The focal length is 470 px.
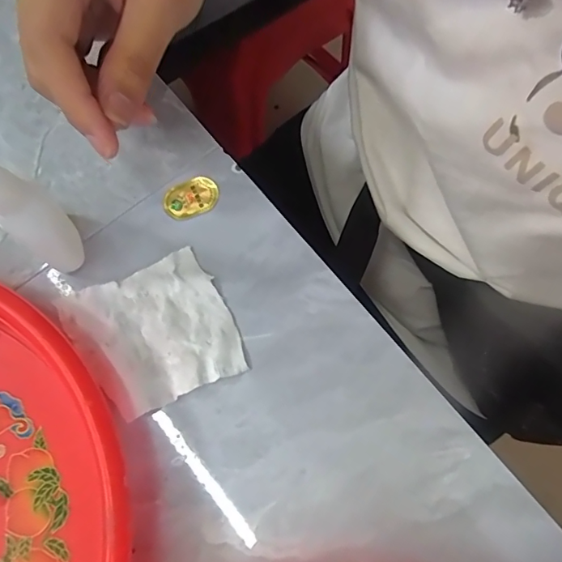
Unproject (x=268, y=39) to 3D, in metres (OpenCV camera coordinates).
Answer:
(-0.016, -0.313, 0.636)

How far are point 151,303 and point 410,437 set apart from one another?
0.440ft

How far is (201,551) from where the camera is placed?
192 millimetres

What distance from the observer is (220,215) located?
0.240 metres

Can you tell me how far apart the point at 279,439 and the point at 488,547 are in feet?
0.327

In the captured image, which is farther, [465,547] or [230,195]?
[230,195]

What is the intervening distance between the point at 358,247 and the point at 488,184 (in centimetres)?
11.6

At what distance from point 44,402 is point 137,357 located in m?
0.044

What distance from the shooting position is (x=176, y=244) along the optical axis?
0.762ft

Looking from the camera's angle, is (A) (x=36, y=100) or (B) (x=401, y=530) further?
(A) (x=36, y=100)

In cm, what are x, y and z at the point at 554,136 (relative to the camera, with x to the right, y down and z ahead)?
(10.9, -5.7, 19.1)

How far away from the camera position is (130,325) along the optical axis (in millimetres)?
218

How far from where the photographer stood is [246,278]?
22.9 centimetres

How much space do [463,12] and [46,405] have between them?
0.250m

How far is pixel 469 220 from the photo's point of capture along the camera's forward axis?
261 millimetres

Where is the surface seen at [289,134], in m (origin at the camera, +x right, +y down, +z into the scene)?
(0.008, -0.145, 0.482)

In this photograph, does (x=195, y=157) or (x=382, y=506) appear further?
(x=195, y=157)

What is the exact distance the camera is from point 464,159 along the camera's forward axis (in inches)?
9.20

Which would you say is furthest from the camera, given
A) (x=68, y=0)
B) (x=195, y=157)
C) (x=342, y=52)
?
(x=342, y=52)

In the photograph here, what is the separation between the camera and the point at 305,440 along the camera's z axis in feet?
0.673

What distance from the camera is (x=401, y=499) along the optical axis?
0.197 meters

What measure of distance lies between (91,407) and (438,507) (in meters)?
0.151

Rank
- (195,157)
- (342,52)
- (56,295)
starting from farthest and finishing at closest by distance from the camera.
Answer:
(342,52) > (195,157) > (56,295)
